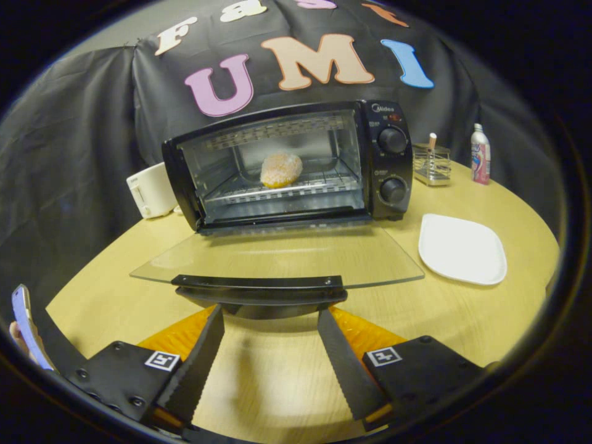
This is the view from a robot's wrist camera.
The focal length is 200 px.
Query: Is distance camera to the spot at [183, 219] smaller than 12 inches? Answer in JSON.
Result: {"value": false}
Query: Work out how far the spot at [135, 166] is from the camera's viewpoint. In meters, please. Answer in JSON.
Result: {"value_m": 0.688}
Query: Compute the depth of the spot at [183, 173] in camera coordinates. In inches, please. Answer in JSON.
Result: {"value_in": 10.3}
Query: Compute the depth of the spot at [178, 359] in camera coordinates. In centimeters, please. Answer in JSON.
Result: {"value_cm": 5.4}
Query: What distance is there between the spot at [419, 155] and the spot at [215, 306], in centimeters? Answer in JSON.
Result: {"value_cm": 55.1}
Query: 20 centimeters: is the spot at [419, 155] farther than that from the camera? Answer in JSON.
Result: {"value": true}
